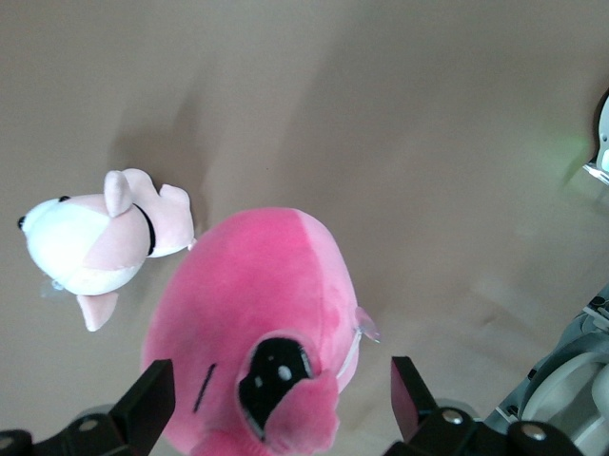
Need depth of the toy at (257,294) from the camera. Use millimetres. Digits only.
174
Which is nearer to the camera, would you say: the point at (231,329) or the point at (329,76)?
point at (231,329)
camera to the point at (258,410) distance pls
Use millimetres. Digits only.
139
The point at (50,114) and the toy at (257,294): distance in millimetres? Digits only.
427
